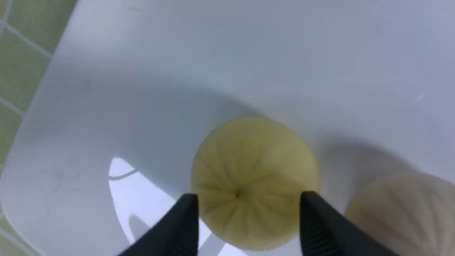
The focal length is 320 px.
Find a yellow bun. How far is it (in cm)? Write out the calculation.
Position in the image: (255, 164)
Endpoints: (223, 239), (282, 124)
Size in the image = √((282 − 223)² + (239 − 124)²) = 129 px
Actual size ≈ 5.3 cm
Distance = focal length × actual size / size in the image = 320 × 5.3 / 129 = 13.1 cm
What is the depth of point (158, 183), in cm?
17.3
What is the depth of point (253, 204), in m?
0.12
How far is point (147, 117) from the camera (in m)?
0.17
